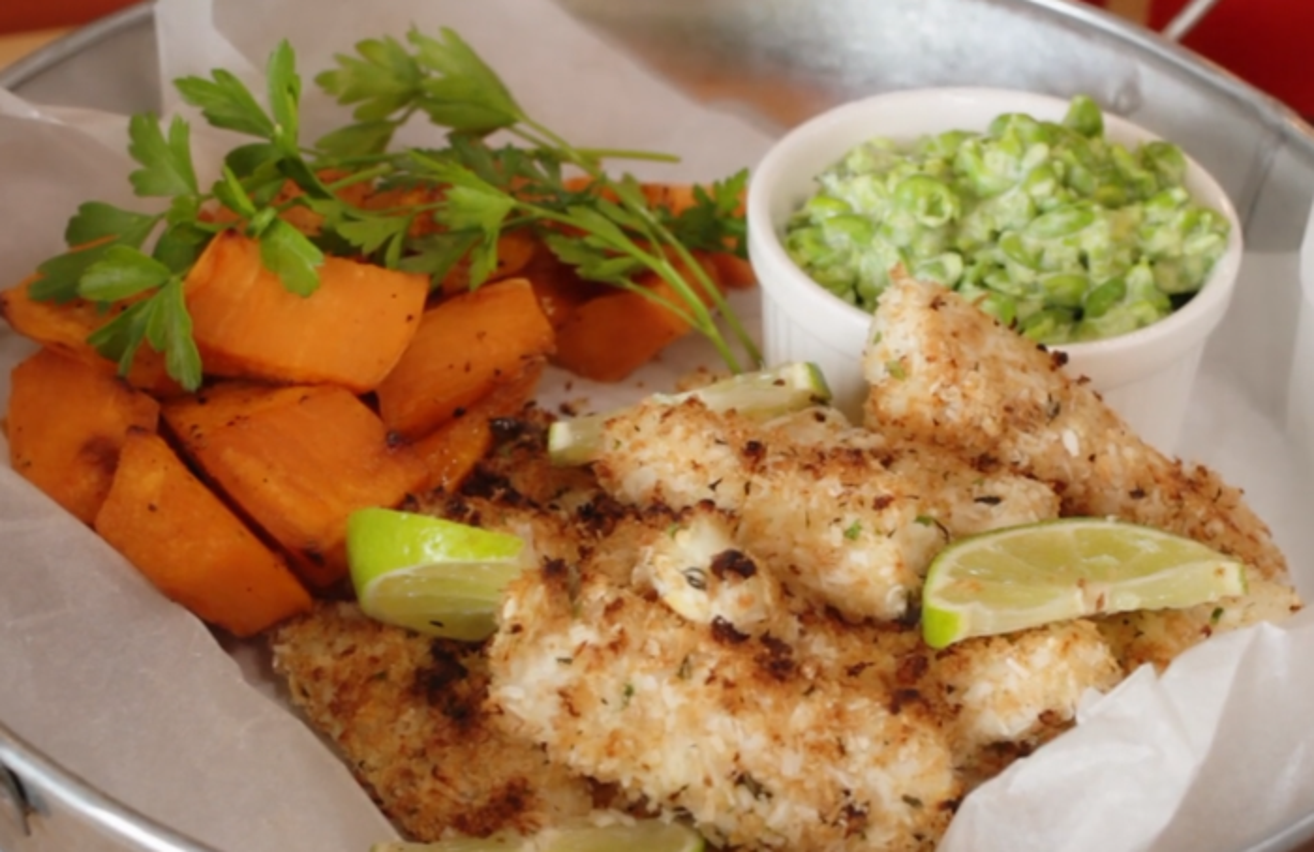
depth from camera for the white ramekin
[a] 38 cm
[b] 20 cm
[a]
distance the sweet potato wedge @ (293, 464) and the lime wedge @ (1065, 575)
[a] 8 cm
[b] 13 cm
[c] 22 cm
[d] 5 cm
[b]
Estimate the sweet potato wedge @ (293, 464)'s real width, not how big it looks in the image. [centimeters]
3 cm
Check whether the width of the white ramekin is under 7 cm.
[a] Yes
[b] No
[b]
Between the green herb garnish and the lime wedge @ (1065, 575), which is at greater depth?
[a] the green herb garnish
[b] the lime wedge
[a]
Now find how far the coconut crusted fish strip @ (815, 494) is from the white ramekin @ (841, 325).
[a] 6 cm
[b] 59 cm
[c] 27 cm
[d] 12 cm
[a]
